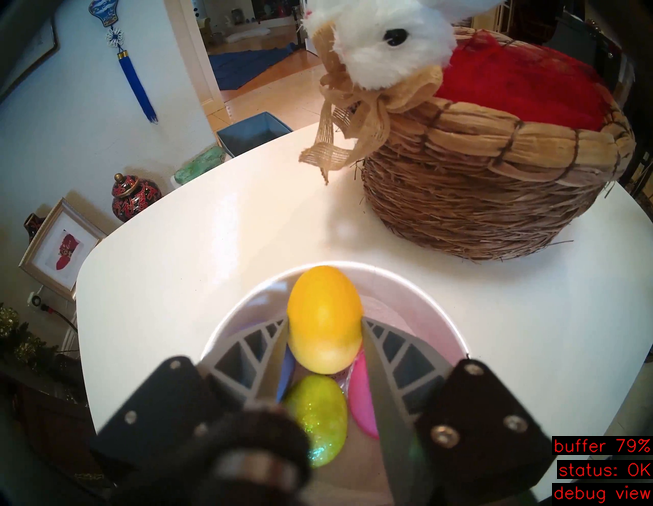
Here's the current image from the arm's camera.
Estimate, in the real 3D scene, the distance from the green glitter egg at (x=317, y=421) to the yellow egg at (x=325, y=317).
4.5 centimeters
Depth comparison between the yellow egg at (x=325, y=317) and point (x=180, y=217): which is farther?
point (x=180, y=217)
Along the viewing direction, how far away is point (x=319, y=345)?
11.2 centimeters
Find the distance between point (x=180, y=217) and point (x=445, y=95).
27.1 centimeters
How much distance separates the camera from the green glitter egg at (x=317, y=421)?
10.1 centimeters
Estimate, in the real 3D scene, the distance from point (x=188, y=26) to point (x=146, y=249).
253.3 centimeters
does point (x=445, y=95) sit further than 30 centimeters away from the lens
no
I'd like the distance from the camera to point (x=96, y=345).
18.2 centimeters
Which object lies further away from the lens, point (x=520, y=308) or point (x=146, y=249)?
point (x=146, y=249)
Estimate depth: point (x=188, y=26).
163.6 centimeters
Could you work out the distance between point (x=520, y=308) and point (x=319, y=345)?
15.9 centimeters
